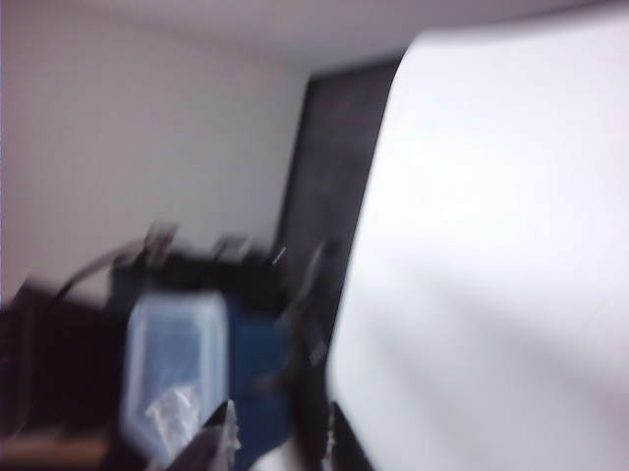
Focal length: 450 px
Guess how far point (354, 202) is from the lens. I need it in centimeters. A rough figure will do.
192
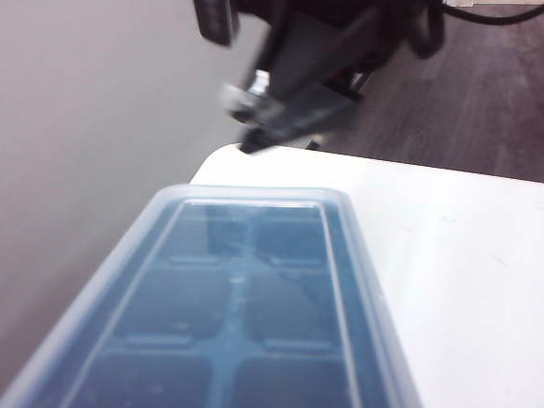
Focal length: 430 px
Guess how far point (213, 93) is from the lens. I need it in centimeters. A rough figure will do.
109
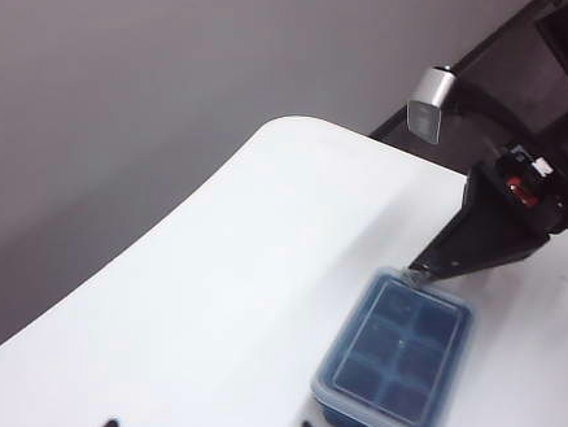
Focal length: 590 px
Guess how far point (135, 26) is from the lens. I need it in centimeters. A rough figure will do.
81
